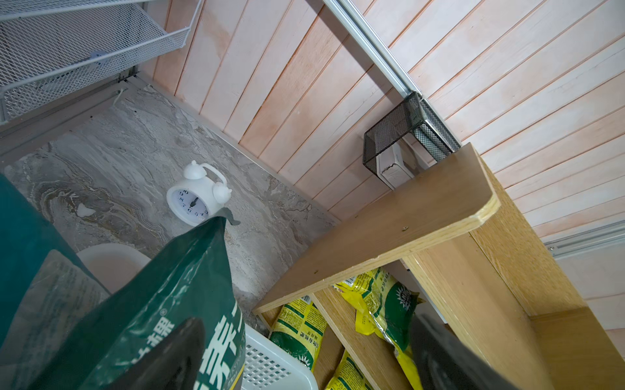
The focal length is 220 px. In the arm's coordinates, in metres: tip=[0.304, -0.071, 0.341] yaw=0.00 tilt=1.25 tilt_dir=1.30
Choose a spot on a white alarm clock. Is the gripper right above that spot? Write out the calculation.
White alarm clock: pixel (197, 197)
Going straight down, the gripper lands at: (158, 368)
Error right in the image ≈ -0.035 m (measured in the arm's xy plane; from this camera angle, the point appears right of the landing spot)
Error up in the image ≈ 0.217 m
Image right, in the arm's axes = (cos(yaw), sin(yaw)) = (cos(0.00), sin(0.00)) = (1.000, 0.000)
Image up, in the arm's axes = (-sin(yaw), cos(yaw)) = (0.000, 1.000)
Move = error right · image right + error up · image up = -0.035 · (1.000, 0.000) + 0.217 · (0.000, 1.000) = (-0.035, 0.217) m
Target = tip + move = (0.304, -0.071) + (-0.035, 0.217) = (0.269, 0.146) m
Distance to move = √((-0.035)² + 0.217²) = 0.220 m
Lined up (within 0.02 m)? 0.220 ≥ 0.02, so no
